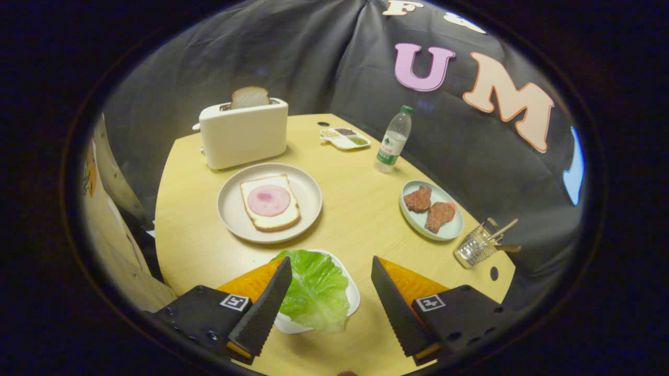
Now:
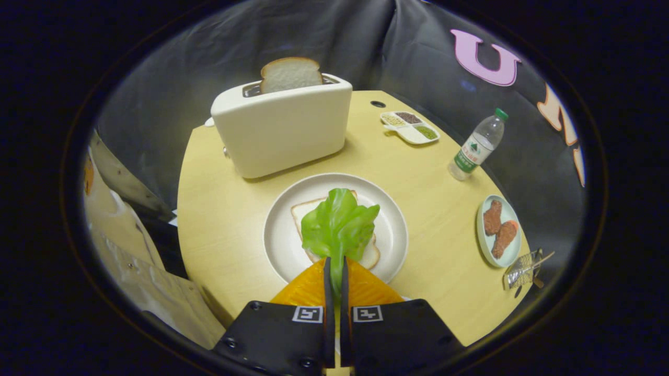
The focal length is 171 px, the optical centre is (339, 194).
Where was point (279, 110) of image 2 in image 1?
[239, 120]
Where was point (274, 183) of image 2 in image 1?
[232, 173]
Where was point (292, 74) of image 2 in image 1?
[250, 98]
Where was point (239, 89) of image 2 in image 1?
[216, 107]
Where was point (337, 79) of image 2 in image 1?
[279, 101]
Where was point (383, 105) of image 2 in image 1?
[328, 124]
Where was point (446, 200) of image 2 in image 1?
[368, 185]
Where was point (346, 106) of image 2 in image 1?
[285, 119]
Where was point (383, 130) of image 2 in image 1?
[321, 141]
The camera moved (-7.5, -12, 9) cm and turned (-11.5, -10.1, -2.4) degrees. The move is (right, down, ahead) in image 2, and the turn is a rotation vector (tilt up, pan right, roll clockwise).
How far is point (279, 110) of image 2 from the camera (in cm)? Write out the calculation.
Match in image 1: (239, 120)
Lens distortion: too large to triangulate
Estimated depth ≈ 18.4 cm
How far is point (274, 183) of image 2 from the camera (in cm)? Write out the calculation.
Match in image 1: (232, 173)
Lens distortion: too large to triangulate
Estimated depth ≈ 28.9 cm
